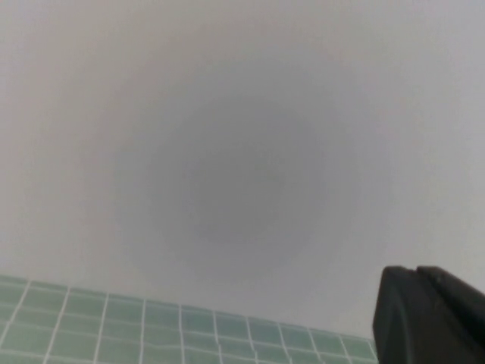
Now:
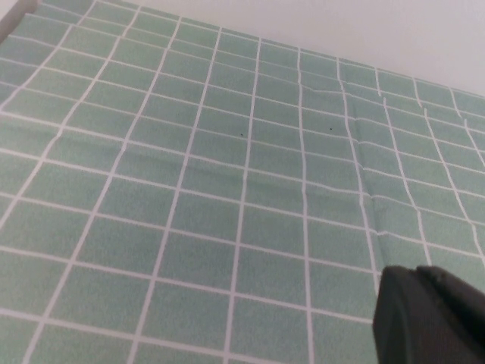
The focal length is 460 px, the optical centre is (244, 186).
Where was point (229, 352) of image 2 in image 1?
out of view
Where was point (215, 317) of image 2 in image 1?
out of view
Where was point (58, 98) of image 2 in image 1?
out of view
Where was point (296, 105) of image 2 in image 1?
out of view
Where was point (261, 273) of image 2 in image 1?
out of view
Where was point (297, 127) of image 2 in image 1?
out of view
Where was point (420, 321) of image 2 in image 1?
on the gripper
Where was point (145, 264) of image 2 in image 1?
out of view
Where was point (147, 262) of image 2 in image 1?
out of view
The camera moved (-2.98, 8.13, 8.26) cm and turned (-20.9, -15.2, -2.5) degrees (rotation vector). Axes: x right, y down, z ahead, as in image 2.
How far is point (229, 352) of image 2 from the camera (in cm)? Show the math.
In image 1: out of view, so can't triangulate
Depth ≈ 25.9 cm
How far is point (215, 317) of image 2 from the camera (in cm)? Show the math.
In image 1: out of view, so can't triangulate
Depth ≈ 27.3 cm
